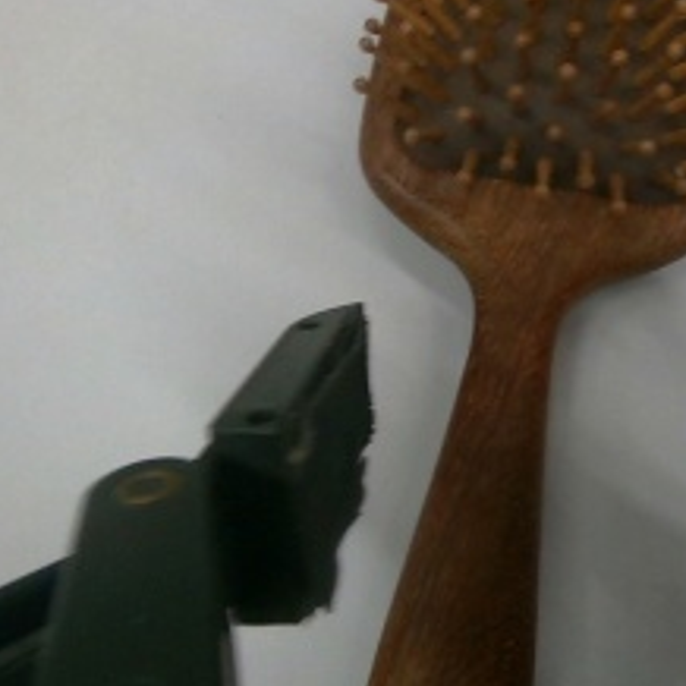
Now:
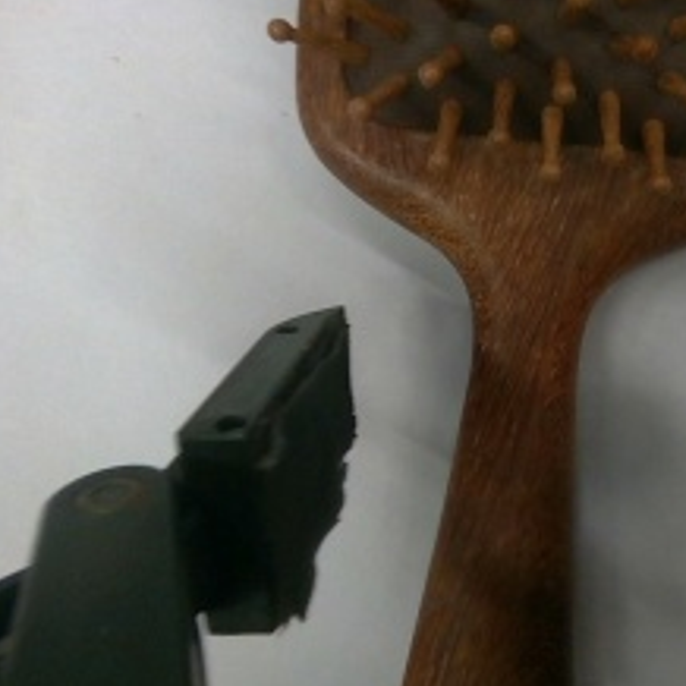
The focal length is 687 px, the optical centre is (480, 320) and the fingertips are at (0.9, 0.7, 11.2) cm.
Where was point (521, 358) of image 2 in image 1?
[510, 338]
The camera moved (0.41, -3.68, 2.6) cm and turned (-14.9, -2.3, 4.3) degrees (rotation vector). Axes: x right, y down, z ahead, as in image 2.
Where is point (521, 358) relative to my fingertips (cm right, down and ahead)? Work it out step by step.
In image 1: (510, 338)
Lens distortion: small
Without the rotation = (510, 338) rotated by (14.9, 2.3, -4.3) degrees = (533, 153)
Shift in y = 153 - 358 = -205 px
Pixels from centre = 153 - 320 = -167 px
Depth = (focal length * move down - pixels from centre * move ahead) / shift = (687 * (-3.68) - (-167) * 2.6) / (-205) = (-2528.16 - (-434.2)) / (-205) = -2093.96 / (-205) = 10.2 cm
Right of the camera = (x - centre x) * depth / focal length = (521 - 480) * 10.2 / 687 = 0.6 cm
Down from the camera = (y - centre y) * depth / focal length = (358 - 320) * 10.2 / 687 = 0.6 cm
Offset = (right, down, depth) - fingertips = (0.6, 0.6, 10.2) - (0.9, 0.7, 11.2) = (-0.3, -0.1, -1.0) cm
Would the fingertips close on that exact spot? yes
